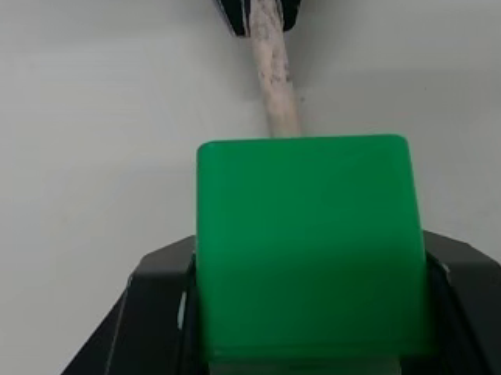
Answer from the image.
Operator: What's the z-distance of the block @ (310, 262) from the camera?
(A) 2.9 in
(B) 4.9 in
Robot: (A)
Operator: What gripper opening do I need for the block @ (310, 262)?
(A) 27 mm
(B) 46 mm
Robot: (A)
